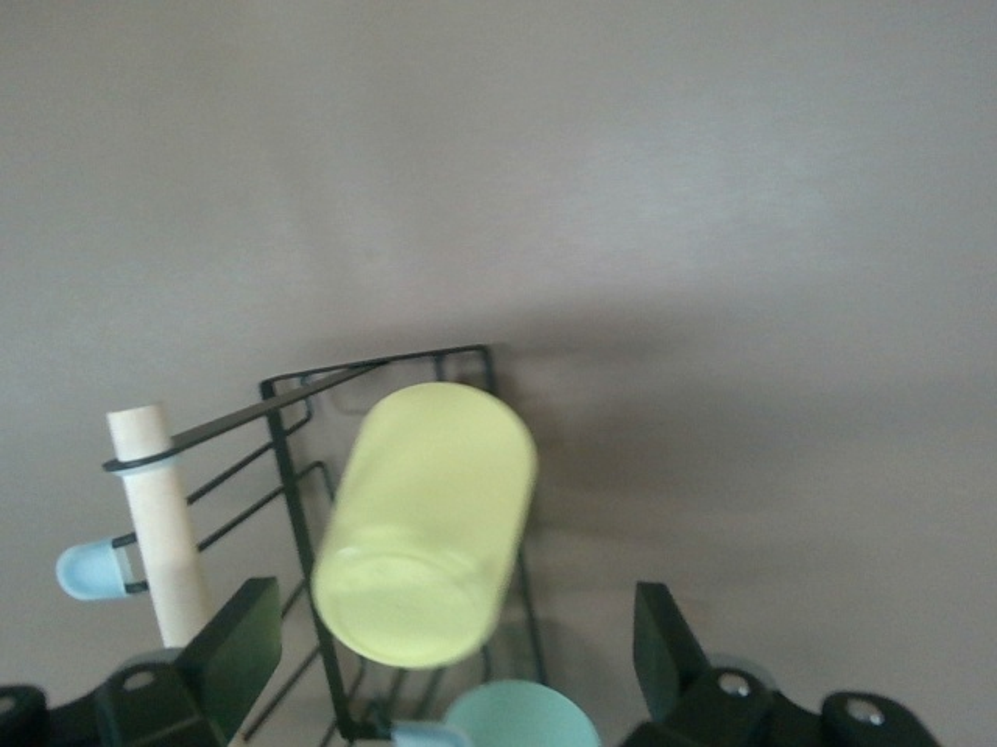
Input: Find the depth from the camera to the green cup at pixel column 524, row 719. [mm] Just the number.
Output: 246
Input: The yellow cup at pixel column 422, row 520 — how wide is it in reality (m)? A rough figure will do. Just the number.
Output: 0.07
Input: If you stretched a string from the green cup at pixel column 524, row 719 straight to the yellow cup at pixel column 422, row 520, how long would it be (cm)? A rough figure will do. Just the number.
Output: 12
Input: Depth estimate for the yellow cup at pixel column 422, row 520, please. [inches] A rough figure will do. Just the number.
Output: 7
